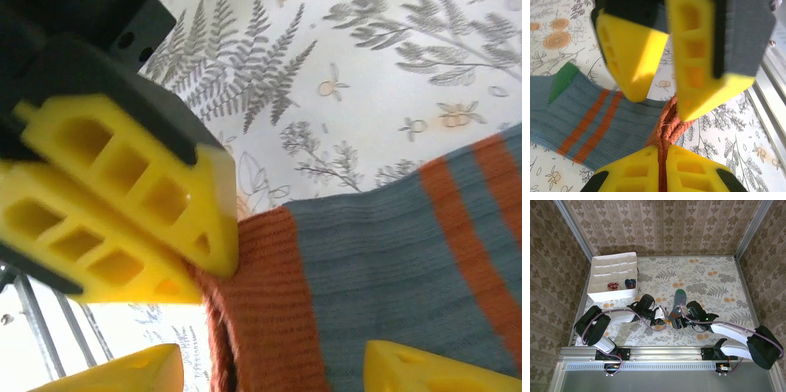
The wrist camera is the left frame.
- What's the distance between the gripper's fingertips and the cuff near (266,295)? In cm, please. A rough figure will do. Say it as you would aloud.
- Two centimetres.
